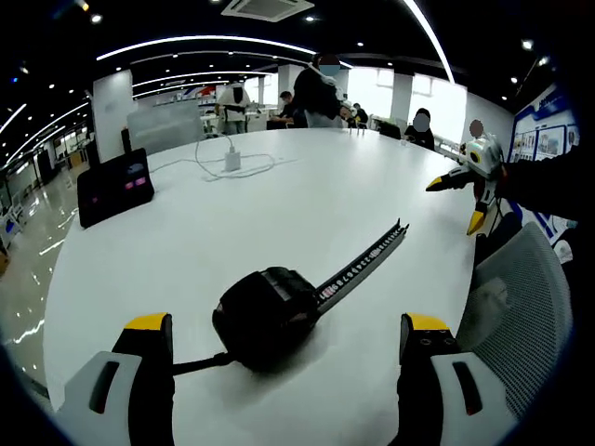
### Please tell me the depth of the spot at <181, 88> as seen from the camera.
Estimated at 4547 millimeters.

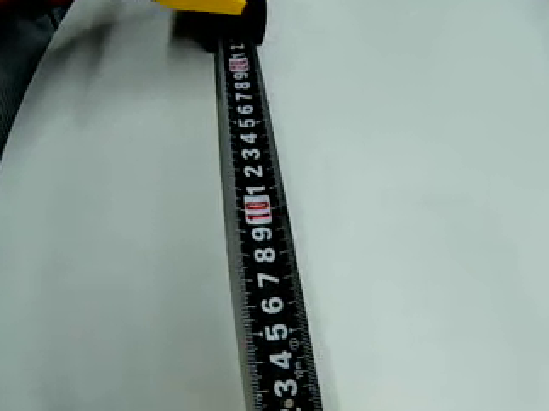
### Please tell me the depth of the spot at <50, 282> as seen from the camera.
Estimated at 150 millimeters.

